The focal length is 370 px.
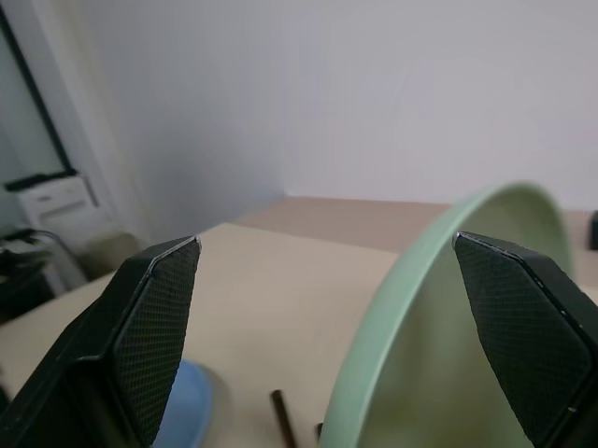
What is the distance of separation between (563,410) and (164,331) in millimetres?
74

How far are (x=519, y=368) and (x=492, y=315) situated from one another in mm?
13

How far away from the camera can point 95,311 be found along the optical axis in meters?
0.063

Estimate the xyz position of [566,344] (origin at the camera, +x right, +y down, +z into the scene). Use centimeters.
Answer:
(4.5, 2.0, 6.1)

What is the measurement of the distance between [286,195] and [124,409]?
2.928ft

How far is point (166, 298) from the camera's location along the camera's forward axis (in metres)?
0.076

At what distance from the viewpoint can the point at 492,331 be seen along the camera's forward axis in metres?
0.083

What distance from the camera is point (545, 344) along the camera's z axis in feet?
0.215

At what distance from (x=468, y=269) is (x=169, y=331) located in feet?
0.242

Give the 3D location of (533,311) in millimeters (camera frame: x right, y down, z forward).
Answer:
(45, 16, 69)

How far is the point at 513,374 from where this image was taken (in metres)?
0.075

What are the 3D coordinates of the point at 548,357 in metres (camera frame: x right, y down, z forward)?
(0.045, 0.024, 0.065)

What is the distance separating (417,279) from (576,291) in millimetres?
36

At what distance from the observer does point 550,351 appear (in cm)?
6.4

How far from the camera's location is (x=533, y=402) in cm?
6.9

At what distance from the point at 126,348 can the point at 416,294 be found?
0.069 metres

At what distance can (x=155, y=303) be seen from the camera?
0.070 metres

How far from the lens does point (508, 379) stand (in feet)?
0.252
